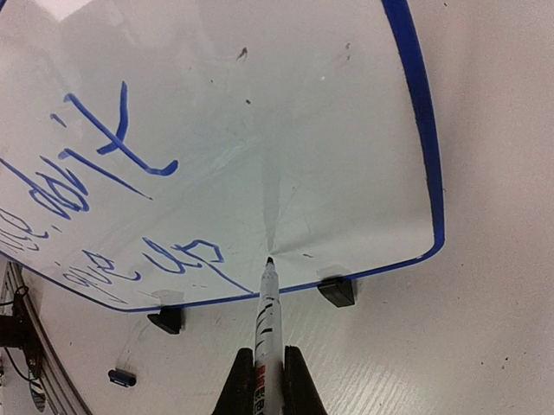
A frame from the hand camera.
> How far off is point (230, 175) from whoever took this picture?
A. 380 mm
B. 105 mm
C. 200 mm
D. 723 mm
B.
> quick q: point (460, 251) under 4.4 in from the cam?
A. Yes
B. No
B.
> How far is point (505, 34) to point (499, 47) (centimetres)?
2.2 cm.
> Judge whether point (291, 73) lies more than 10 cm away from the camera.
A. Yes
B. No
B.
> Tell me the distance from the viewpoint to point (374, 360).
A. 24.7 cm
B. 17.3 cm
B.
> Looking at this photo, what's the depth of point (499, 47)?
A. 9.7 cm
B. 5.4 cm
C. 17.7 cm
C.
